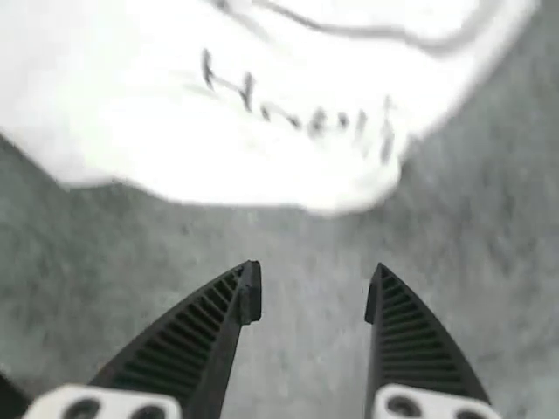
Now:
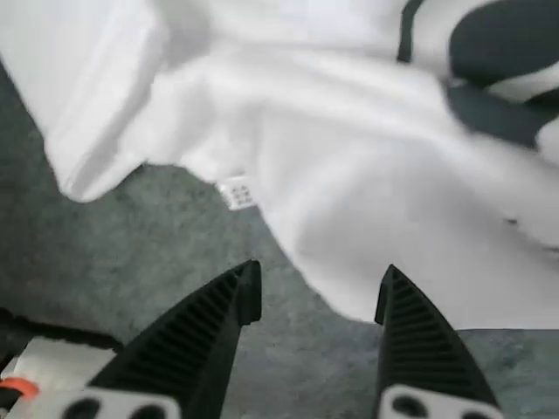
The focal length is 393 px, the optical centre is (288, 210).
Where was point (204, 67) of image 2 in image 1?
[278, 191]
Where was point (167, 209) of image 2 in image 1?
hidden
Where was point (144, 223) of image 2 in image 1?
hidden
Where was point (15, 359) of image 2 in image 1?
out of view
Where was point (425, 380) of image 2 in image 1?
on the gripper
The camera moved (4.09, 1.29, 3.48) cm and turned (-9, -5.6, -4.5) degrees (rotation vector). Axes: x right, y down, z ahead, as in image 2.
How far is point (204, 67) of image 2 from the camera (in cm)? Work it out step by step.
In image 1: (278, 191)
Lens distortion: small
With the camera's turn undone = (278, 191) rotated by (9, 5.6, 4.5) degrees = (321, 129)
Parallax in x = 321 − 204 = 117 px
Pixels from centre = 321 − 288 = 33 px
Depth = (focal length × move right − pixels from centre × move ahead) / parallax = (393 × 4.09 − 33 × 3.48) / 117 = (1607.37 − 114.84) / 117 = 1492.53 / 117 = 12.8 cm
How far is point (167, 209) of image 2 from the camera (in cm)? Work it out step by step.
In image 1: hidden, so can't triangulate
Depth by eye ≈ 16.9 cm
